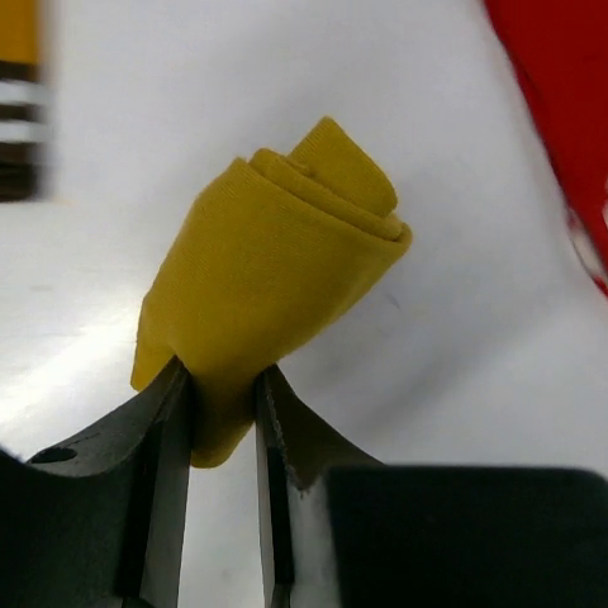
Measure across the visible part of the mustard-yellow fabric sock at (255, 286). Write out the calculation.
Real span ≈ 4.4 cm
Opposite edges: (184, 224), (313, 336)
Span in pixels = √((313 - 184)² + (336 - 224)²) = 171 px
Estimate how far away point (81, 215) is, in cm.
24.2
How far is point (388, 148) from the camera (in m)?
0.24
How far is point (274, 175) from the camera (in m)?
0.11
